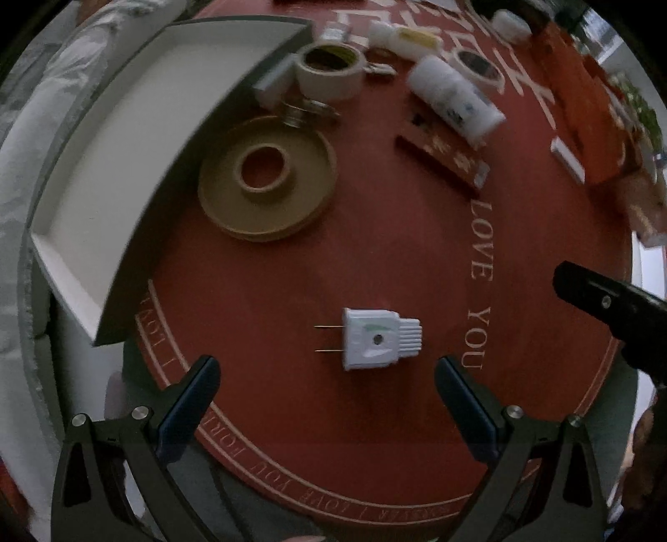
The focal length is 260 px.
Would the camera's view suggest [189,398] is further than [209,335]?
No

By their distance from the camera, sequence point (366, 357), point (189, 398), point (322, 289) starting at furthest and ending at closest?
point (322, 289) → point (366, 357) → point (189, 398)

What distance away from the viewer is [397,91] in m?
0.16

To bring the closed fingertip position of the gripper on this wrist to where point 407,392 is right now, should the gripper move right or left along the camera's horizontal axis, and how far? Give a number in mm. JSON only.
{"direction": "right", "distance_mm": 50}

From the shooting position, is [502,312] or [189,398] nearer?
[189,398]

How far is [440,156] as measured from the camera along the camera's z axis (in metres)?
0.15

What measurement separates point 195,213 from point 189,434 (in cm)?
13.6

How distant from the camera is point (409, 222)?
0.15 meters

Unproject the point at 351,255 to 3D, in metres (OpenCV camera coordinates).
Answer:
(0.014, -0.018, 0.151)

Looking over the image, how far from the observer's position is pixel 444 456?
0.464 feet

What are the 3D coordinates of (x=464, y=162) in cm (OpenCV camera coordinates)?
(10.1, -9.0, 15.3)

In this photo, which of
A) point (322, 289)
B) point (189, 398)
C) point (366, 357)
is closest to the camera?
point (189, 398)

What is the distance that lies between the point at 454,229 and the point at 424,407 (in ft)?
0.39

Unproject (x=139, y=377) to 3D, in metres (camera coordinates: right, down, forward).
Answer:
(-0.142, 0.069, 0.146)

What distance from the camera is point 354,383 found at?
14.6 cm

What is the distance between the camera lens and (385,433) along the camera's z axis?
143 millimetres

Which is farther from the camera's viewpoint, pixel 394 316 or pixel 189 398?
pixel 394 316

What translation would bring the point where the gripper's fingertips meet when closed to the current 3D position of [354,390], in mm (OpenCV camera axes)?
(17, 28, 15)

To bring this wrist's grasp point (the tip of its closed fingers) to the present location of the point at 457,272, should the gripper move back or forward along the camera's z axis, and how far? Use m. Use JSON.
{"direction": "forward", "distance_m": 0.019}

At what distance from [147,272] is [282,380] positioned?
0.12 m

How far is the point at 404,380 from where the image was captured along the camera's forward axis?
0.15 metres

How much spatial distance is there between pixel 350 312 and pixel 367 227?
0.179 ft

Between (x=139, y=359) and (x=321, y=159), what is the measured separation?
19.1 centimetres

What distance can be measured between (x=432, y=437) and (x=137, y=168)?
0.29 meters

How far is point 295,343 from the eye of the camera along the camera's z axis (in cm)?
14.7

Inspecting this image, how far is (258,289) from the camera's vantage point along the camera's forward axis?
149 millimetres

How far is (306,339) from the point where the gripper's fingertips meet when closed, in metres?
0.02
